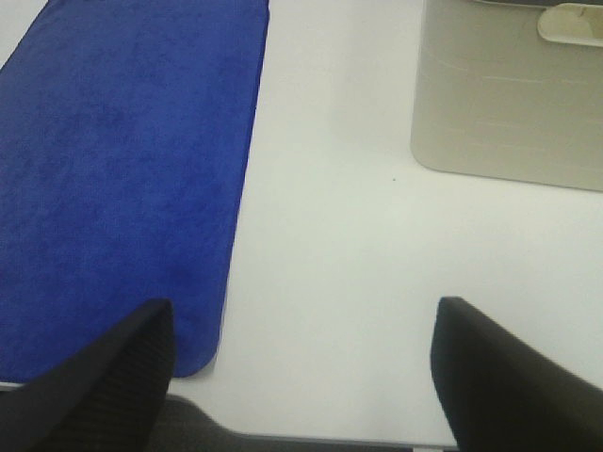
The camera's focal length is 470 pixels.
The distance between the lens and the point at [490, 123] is 421 millimeters.
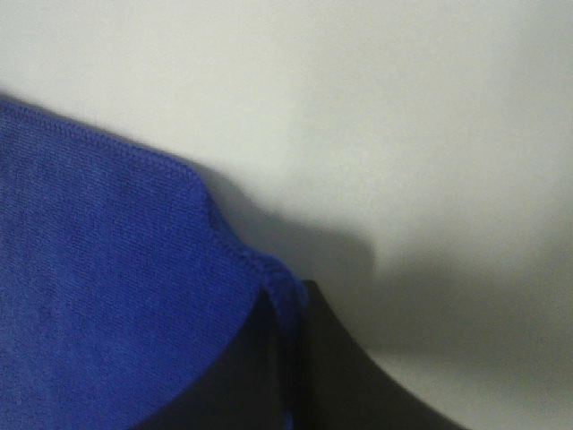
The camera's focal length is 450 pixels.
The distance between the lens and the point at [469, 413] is 117 millimeters.
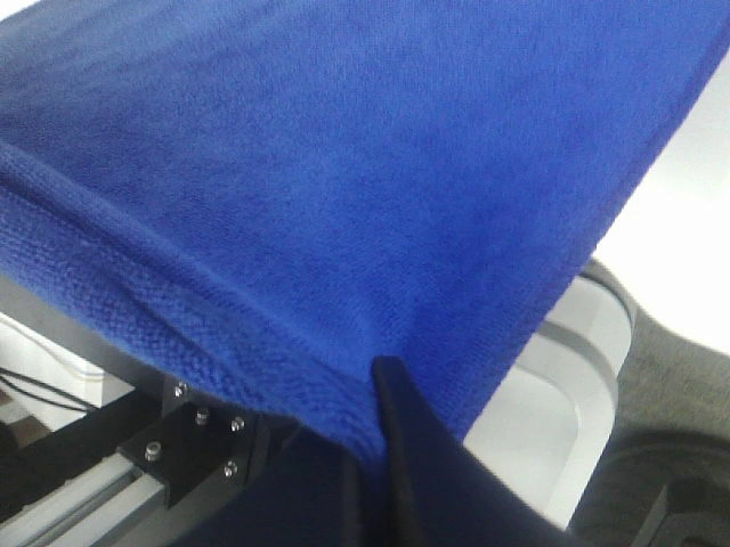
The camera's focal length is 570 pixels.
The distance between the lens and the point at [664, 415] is 1017 millimeters.
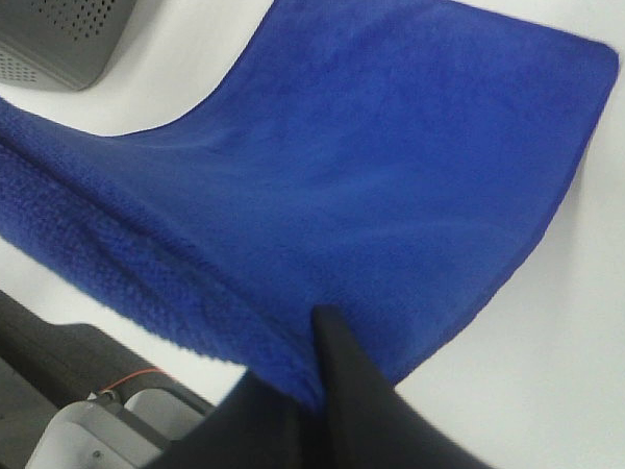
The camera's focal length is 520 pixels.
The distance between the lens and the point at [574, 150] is 439 millimeters.
